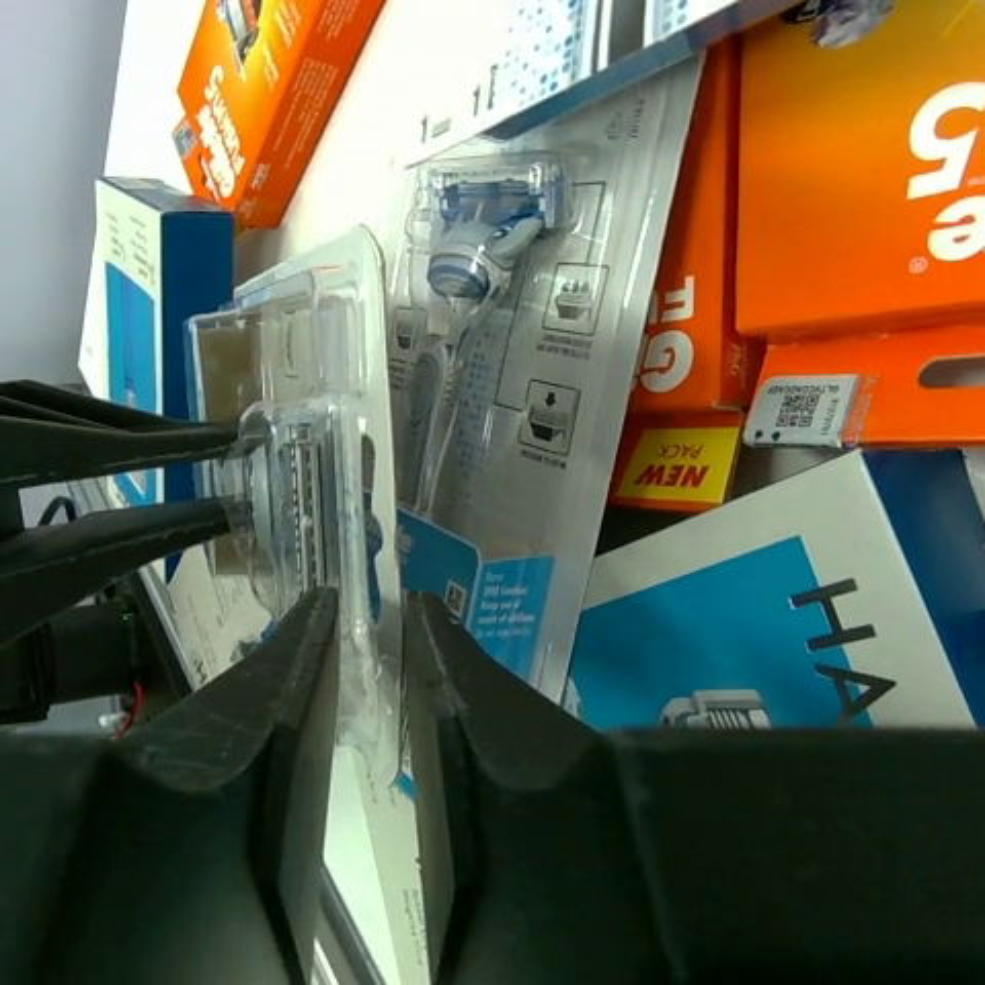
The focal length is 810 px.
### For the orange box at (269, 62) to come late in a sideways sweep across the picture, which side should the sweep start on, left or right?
right

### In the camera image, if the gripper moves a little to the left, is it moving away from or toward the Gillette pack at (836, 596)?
away from

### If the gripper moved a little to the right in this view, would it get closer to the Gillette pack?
yes

